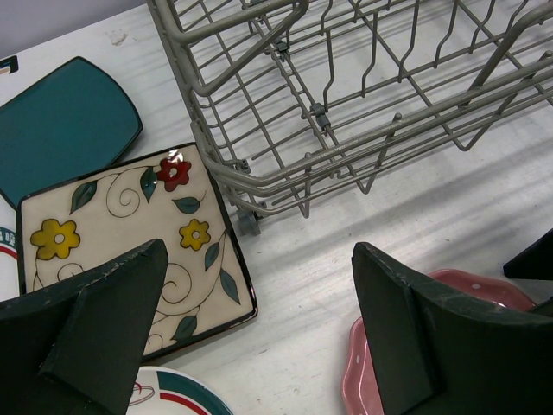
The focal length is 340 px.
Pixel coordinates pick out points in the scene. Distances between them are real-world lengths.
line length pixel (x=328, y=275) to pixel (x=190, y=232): 0.147 meters
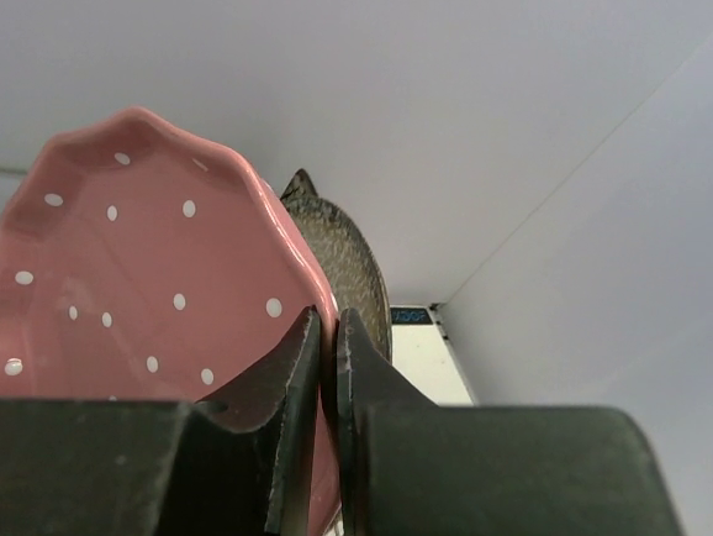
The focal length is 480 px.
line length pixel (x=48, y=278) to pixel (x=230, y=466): 0.225 meters
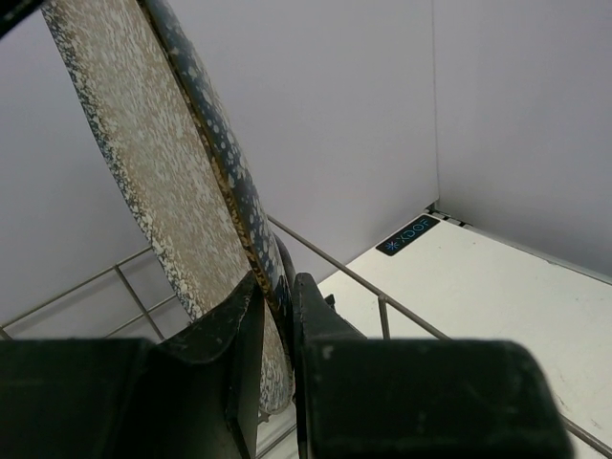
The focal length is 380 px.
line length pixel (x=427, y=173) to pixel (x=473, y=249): 0.146 meters
